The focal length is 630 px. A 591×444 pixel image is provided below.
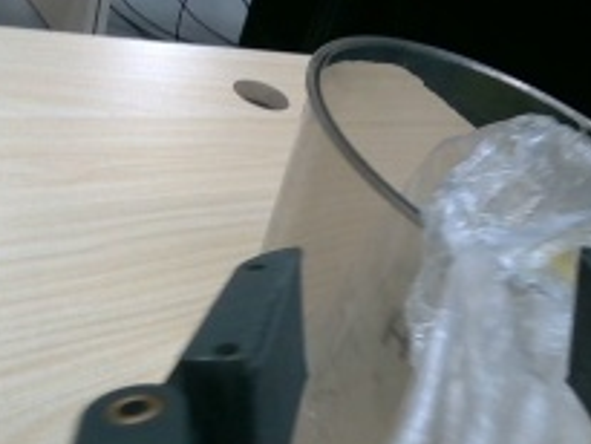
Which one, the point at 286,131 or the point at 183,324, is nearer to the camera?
the point at 183,324

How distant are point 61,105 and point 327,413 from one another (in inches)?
12.47

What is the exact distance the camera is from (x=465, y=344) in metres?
0.149

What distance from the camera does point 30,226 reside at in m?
0.337

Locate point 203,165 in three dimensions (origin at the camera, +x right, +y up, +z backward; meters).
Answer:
(-0.060, 0.037, -0.436)

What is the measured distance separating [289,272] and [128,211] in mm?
288

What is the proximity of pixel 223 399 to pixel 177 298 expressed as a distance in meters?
0.261

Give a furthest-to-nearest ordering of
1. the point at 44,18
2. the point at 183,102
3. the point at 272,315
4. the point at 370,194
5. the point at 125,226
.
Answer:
the point at 44,18 > the point at 183,102 > the point at 125,226 > the point at 370,194 > the point at 272,315

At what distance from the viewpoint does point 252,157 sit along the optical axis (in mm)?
465

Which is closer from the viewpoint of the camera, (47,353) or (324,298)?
(324,298)

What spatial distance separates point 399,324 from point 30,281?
0.200 m

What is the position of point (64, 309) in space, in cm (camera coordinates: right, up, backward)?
(-10.3, -4.0, -30.1)

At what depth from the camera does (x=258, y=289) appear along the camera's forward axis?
9.2 centimetres

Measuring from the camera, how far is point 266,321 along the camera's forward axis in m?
0.083

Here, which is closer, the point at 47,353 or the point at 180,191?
the point at 47,353

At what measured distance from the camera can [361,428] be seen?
194 millimetres

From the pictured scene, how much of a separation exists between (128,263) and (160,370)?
0.230ft

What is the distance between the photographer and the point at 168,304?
323mm

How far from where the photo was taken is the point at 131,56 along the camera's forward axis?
52.6cm

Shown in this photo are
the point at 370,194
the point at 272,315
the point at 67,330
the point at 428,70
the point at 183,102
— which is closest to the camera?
the point at 272,315

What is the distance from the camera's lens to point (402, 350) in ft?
0.584

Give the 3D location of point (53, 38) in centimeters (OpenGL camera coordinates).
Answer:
(-17.7, 13.6, -50.3)

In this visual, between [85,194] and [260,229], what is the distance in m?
0.102
